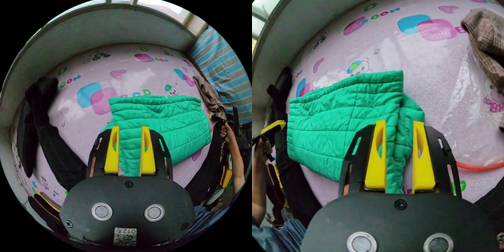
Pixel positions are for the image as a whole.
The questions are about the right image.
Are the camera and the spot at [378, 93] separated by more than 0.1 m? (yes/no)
Yes.
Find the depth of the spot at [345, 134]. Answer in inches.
Approximately 8.1 in.
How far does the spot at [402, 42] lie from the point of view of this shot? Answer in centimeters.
Around 23.6 cm.
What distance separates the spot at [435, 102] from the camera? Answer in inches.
It's 7.7 in away.
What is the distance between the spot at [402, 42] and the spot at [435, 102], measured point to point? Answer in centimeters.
Just about 19.4 cm.
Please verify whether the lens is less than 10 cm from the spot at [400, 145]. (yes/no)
No.
